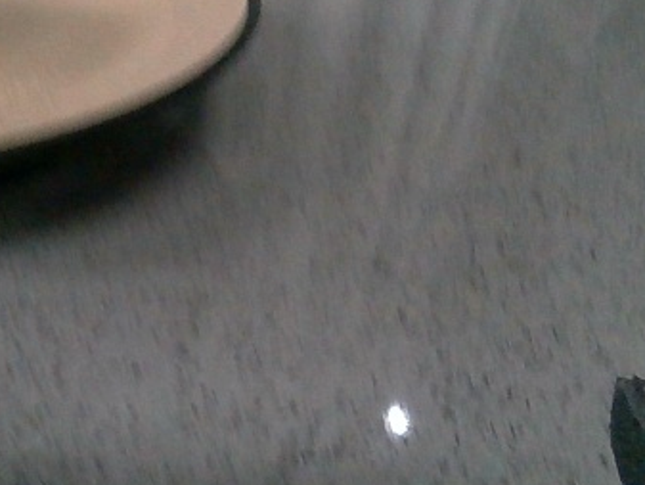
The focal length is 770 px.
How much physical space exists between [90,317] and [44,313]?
0.012 meters

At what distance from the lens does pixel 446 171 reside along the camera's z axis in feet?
0.898

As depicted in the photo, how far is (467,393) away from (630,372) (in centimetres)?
4.6

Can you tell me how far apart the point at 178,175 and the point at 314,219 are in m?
0.048

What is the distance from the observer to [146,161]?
0.826 ft

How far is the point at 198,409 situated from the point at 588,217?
152mm

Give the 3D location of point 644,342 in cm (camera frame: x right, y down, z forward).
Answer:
(8.6, 2.7, 21.9)

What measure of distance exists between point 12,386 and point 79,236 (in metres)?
0.057

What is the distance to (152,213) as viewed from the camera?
9.10 inches

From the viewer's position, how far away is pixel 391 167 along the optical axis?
27.1 centimetres

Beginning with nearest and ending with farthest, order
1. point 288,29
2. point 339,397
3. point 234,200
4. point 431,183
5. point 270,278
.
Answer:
1. point 339,397
2. point 270,278
3. point 234,200
4. point 431,183
5. point 288,29

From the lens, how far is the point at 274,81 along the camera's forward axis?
0.311 meters

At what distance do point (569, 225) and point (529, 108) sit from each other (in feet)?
0.261

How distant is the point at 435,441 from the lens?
0.181 metres

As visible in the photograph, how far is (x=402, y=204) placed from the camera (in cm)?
25.4

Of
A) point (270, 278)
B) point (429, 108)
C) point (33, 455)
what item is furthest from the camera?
point (429, 108)

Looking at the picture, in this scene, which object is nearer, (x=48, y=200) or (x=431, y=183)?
(x=48, y=200)

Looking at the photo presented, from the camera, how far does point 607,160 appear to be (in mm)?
295

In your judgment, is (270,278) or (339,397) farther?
(270,278)

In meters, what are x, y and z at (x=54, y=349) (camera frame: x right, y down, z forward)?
(-0.066, 0.027, 0.183)

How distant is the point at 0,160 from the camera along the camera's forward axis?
0.169 m

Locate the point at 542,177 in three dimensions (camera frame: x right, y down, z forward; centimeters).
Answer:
(7.6, -2.3, 27.9)

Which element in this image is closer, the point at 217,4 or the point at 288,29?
the point at 217,4
